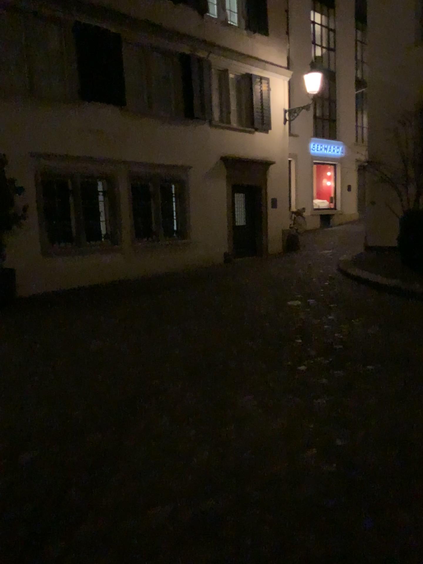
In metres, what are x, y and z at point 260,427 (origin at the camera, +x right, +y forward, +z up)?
(0.30, 2.83, -0.93)

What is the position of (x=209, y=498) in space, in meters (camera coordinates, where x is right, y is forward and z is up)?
(-0.01, 2.18, -1.05)

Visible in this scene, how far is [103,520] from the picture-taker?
6.84ft

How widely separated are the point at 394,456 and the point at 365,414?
1.63ft

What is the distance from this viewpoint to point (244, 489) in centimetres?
223

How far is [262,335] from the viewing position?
4789 millimetres

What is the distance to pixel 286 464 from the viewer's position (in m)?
2.41

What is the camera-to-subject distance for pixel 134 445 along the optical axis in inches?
107

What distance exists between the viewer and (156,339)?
489 cm

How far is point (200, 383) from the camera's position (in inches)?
141

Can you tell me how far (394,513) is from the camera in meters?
1.99

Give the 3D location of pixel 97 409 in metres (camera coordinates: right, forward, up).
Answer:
(-0.80, 3.24, -0.94)

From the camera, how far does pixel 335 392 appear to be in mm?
3271

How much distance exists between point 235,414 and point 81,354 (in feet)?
6.83
